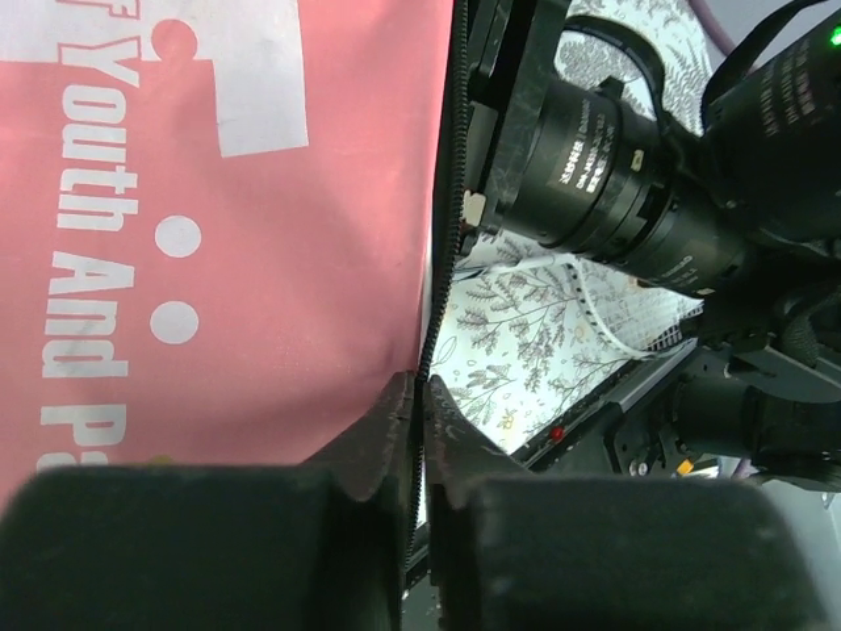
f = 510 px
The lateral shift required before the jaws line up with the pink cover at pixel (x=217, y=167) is 6 centimeters left.
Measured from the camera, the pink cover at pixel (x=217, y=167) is 14 centimeters away.
